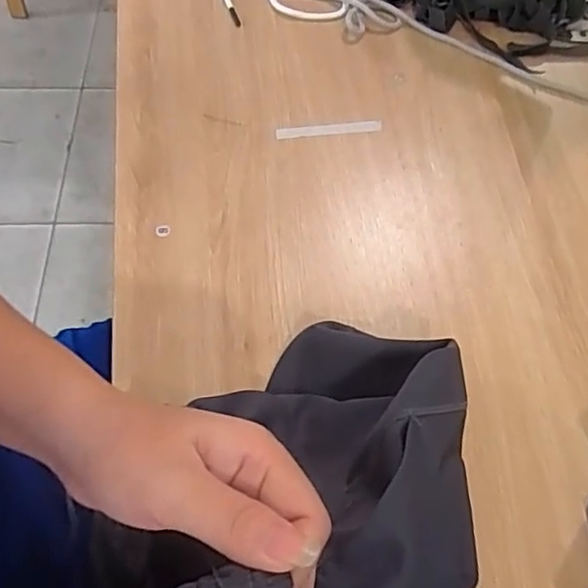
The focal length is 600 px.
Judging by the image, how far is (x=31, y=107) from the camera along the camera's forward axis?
1.53 m

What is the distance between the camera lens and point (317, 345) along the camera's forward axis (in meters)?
0.44

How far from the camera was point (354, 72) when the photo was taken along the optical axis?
1.863ft

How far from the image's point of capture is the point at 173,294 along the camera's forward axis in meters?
0.48

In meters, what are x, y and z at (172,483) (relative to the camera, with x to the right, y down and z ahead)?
(-0.044, 0.069, 0.230)

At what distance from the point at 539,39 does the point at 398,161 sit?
0.22 m

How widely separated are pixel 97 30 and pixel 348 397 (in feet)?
4.99

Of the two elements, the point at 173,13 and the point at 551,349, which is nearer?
the point at 551,349

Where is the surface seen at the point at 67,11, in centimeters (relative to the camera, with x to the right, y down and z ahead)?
(-63.5, -79.5, 168.4)

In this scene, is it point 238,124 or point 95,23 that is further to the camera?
point 95,23

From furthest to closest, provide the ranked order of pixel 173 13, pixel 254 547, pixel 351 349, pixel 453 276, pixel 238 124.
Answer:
pixel 173 13, pixel 238 124, pixel 453 276, pixel 351 349, pixel 254 547

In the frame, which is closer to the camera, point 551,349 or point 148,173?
point 551,349

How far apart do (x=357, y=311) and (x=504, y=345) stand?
0.12 m

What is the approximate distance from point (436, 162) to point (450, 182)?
0.076ft

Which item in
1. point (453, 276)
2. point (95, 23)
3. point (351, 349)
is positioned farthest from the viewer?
point (95, 23)

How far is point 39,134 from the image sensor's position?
1484 mm

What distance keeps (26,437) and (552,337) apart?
37.1cm

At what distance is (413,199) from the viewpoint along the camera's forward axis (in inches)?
20.13

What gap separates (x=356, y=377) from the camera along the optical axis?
0.42 meters

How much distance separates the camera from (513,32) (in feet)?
1.93

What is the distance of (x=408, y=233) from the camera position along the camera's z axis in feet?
1.64

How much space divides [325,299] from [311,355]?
54mm

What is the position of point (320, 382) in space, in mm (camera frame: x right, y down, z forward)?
(20, 62, 431)
